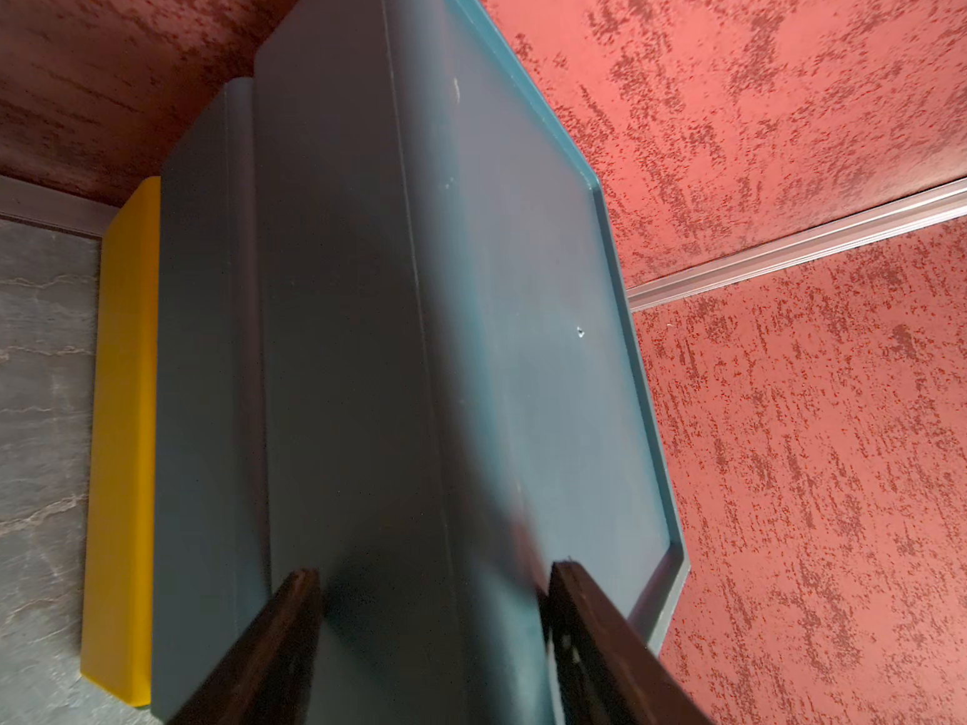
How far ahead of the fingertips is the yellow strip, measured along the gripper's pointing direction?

~3.8 cm

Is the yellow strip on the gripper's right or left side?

Left

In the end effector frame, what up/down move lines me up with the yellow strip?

Down: 7.4 cm

